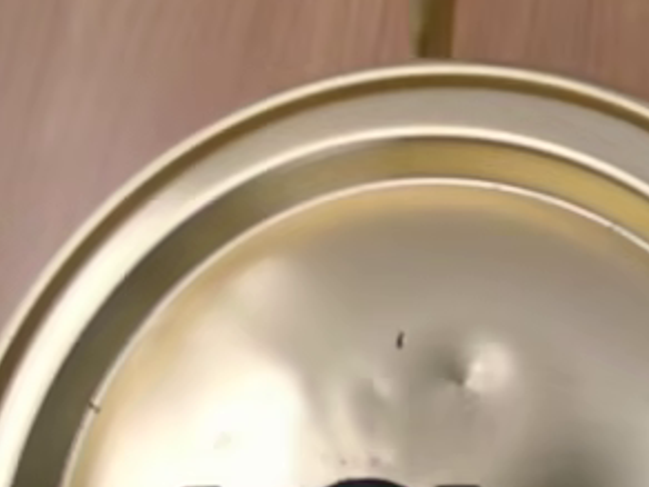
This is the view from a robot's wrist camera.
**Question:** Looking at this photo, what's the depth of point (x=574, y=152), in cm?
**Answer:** Looks like 12.7 cm.

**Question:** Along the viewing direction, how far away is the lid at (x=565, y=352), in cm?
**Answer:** The lid at (x=565, y=352) sits about 12.7 cm away.

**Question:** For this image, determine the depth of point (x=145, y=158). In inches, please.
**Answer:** Point (x=145, y=158) sits about 9.9 in away.

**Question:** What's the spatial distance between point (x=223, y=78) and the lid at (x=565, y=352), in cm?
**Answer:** I'd say 15.0 cm.

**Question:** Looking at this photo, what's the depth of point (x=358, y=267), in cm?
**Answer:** Its depth is about 14.4 cm.

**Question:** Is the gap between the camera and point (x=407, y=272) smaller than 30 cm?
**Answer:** Yes

